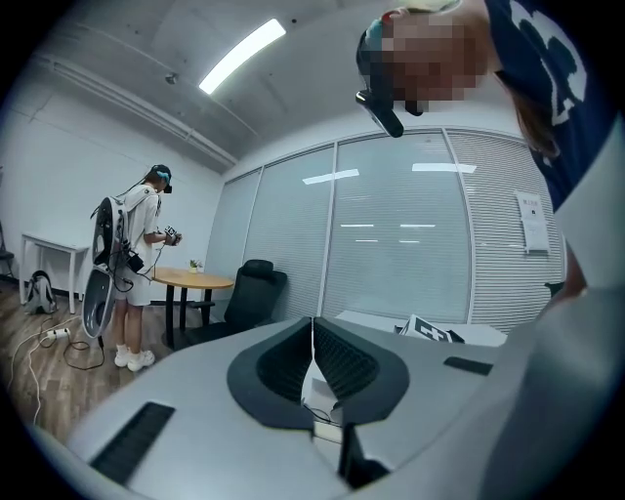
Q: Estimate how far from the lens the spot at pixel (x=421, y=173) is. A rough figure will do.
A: 95 centimetres
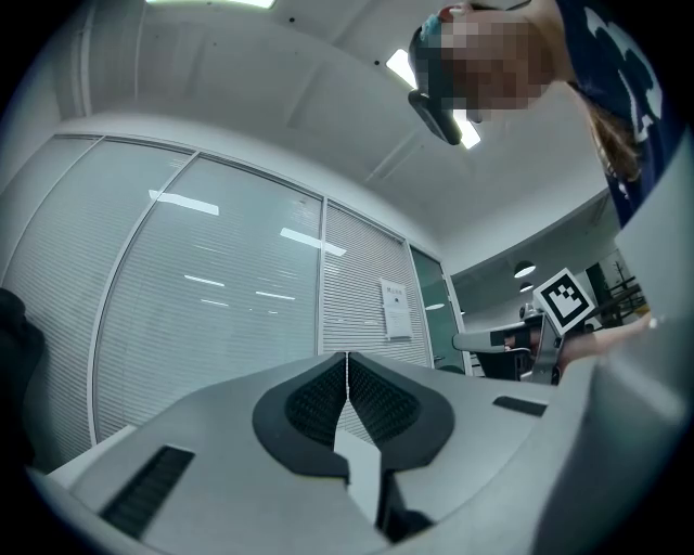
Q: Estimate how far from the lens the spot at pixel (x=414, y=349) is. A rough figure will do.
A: 122 centimetres
